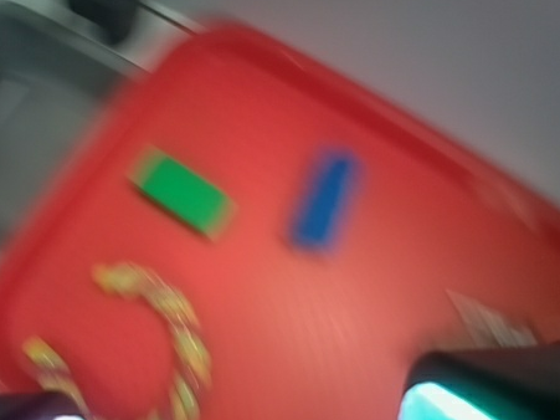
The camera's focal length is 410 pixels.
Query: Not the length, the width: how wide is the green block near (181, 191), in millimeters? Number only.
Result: 31
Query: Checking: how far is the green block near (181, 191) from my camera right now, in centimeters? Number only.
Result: 26.4
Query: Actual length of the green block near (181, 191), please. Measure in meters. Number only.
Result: 0.063
